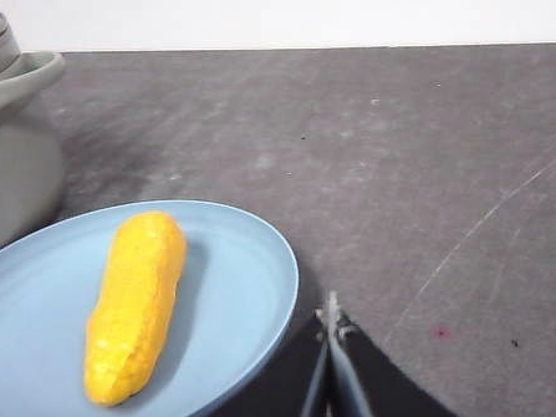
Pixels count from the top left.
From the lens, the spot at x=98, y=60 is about 809 millimeters away.
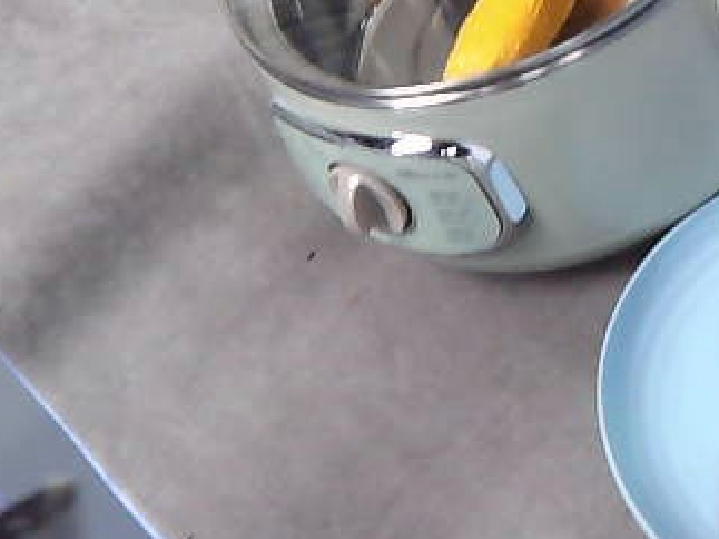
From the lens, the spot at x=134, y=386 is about 528 millimeters away.
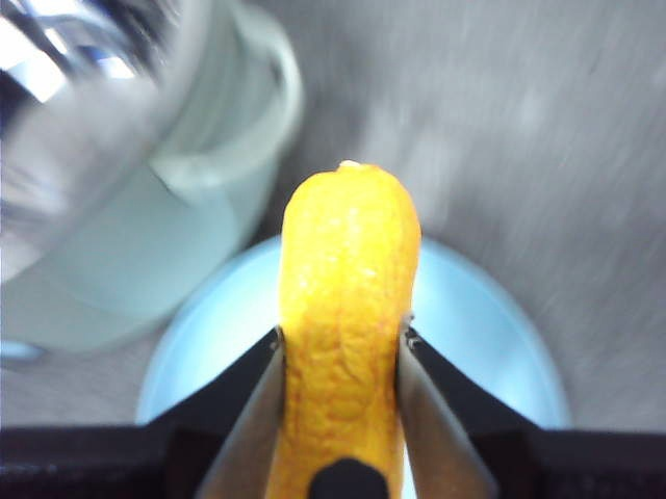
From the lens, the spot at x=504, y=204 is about 269 millimeters away.
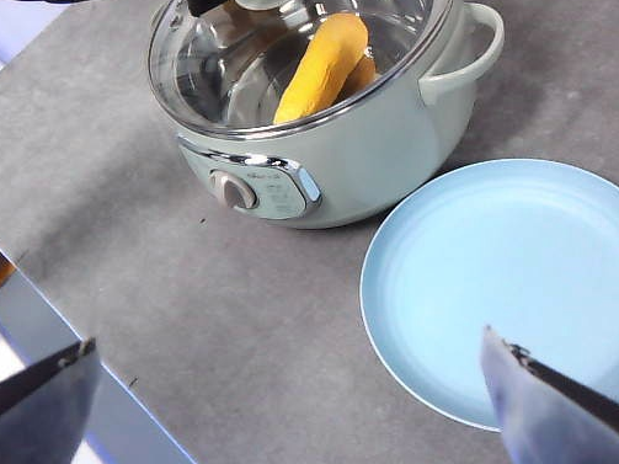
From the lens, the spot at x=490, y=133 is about 471 millimeters away.
